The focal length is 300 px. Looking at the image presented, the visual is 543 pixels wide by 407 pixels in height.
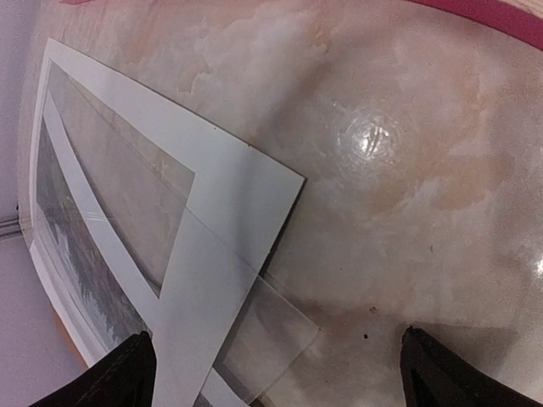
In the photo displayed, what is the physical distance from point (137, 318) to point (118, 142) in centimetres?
12.6

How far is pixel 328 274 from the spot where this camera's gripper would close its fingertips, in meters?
0.035

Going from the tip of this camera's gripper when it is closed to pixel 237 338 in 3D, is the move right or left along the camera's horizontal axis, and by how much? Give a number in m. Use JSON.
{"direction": "left", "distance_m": 0.019}

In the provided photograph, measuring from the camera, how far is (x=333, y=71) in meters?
0.096

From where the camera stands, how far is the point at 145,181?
0.166 meters

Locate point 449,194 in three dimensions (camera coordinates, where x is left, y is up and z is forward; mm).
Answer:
(-55, 3, 82)

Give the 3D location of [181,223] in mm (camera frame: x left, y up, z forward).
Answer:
(47, -10, 151)

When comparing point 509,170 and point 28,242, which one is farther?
point 28,242

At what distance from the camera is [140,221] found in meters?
0.174

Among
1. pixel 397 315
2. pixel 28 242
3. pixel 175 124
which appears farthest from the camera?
pixel 28 242

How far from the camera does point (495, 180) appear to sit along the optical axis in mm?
73

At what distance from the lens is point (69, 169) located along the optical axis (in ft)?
0.766

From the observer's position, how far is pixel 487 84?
6.9 cm

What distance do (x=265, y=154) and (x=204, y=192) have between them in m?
0.039

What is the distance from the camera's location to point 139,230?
17.6 centimetres

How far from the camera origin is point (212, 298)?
0.476ft

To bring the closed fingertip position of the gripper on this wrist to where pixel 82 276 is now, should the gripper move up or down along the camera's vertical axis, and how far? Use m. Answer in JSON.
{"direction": "down", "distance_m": 0.023}

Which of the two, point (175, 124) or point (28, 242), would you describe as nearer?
point (175, 124)

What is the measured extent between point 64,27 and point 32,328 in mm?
515

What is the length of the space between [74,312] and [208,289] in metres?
0.292

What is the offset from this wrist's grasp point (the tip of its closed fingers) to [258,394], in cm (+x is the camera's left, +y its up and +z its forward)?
(0.9, -5.5, 4.9)

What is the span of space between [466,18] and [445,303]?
0.307 ft

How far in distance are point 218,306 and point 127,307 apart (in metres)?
0.104

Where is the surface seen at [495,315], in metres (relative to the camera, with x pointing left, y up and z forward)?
(-0.075, -0.038, 0.076)

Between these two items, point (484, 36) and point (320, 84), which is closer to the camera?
point (484, 36)

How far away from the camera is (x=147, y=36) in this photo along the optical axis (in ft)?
0.490

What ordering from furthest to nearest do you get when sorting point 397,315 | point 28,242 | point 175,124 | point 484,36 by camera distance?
point 28,242 → point 175,124 → point 397,315 → point 484,36
